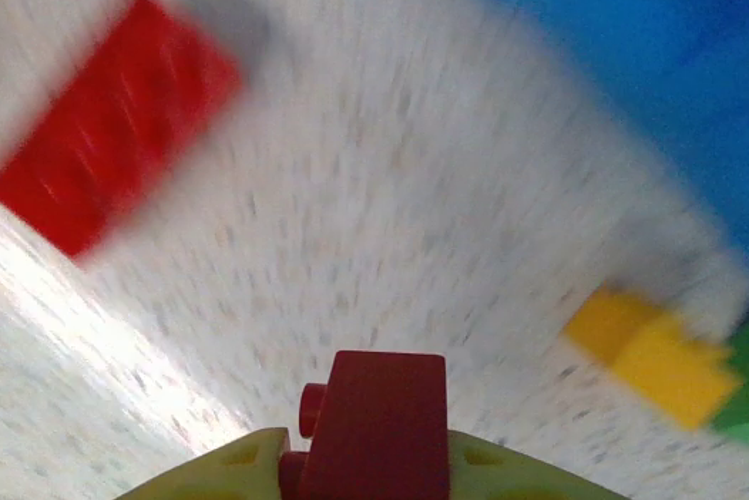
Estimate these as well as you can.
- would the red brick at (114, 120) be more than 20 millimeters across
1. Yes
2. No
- 1
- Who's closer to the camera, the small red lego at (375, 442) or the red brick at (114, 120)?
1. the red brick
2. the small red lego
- 2
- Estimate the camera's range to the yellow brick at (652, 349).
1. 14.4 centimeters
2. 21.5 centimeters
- 1
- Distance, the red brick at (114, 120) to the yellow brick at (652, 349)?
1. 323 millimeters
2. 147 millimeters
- 2
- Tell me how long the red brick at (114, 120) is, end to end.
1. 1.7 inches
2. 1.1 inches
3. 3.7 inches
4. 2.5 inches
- 4
